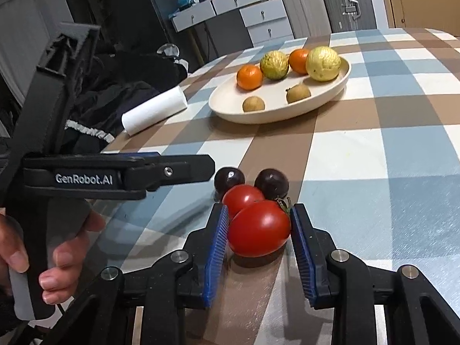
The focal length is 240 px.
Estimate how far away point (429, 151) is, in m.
0.163
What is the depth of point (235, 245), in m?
0.119
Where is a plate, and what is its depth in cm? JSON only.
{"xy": [226, 99], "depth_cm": 36.0}
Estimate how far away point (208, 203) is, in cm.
20.2
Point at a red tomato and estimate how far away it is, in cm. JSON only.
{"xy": [258, 231], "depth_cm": 11.5}
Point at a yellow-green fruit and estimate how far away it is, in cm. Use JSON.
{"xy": [323, 63], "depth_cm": 29.5}
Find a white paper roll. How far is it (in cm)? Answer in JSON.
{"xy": [170, 101], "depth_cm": 40.3}
